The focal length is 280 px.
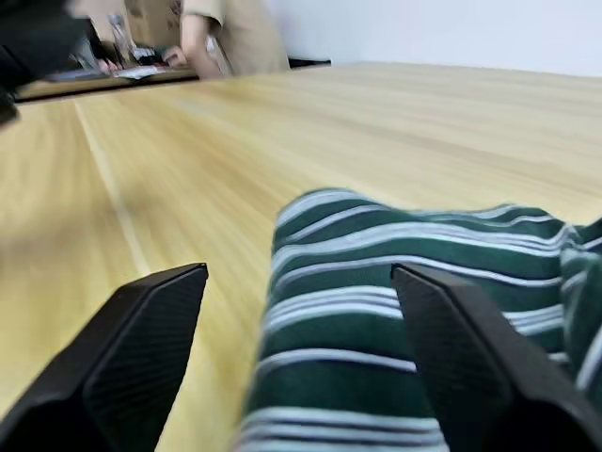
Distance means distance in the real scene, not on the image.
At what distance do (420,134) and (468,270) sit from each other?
0.260 meters

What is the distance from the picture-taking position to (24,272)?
0.612ft

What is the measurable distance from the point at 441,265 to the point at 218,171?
23.9cm

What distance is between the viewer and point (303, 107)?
50.1 centimetres

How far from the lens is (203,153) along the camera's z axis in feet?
1.140

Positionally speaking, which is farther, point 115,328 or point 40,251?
point 40,251

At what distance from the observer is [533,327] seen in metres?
0.127

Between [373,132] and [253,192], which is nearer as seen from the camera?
[253,192]

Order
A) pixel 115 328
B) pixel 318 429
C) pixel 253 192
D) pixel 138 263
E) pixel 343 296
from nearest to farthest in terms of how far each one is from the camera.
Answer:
pixel 115 328
pixel 318 429
pixel 343 296
pixel 138 263
pixel 253 192

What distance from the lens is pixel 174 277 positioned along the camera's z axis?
0.082m

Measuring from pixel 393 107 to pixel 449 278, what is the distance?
45.5cm

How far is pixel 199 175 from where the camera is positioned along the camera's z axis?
299 mm

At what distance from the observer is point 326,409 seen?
0.104 meters

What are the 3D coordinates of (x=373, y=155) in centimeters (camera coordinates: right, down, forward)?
(8.0, -9.4, 30.9)

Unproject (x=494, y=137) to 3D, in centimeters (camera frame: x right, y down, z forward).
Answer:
(22.2, -12.1, 32.7)

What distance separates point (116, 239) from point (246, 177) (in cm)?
12.8

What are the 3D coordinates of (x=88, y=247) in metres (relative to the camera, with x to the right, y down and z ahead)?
(-0.152, 0.003, 0.206)

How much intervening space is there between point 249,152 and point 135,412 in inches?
12.49

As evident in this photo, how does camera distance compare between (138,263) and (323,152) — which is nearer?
(138,263)

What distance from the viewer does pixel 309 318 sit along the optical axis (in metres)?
0.129

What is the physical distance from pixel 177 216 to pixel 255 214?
0.215ft

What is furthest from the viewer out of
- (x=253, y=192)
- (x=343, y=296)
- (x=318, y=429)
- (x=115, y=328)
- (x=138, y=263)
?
(x=253, y=192)

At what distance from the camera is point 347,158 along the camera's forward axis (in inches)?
12.10
